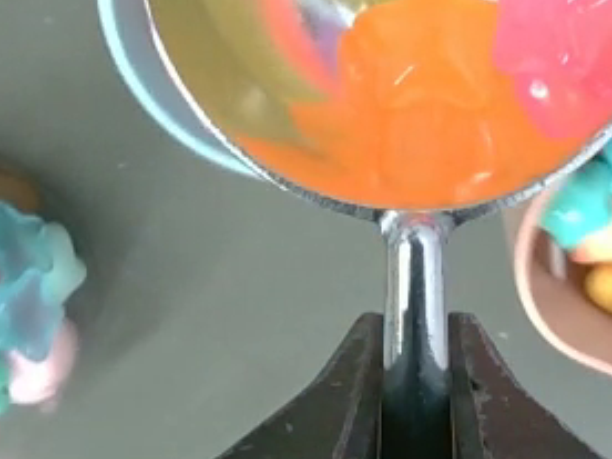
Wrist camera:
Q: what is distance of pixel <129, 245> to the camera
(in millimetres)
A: 244 mm.
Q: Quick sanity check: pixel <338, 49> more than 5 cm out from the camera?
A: Yes.
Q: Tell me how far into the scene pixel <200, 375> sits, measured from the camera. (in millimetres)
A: 269 mm.
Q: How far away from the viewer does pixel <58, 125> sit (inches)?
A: 8.9 in.
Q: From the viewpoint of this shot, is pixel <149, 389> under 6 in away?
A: No.
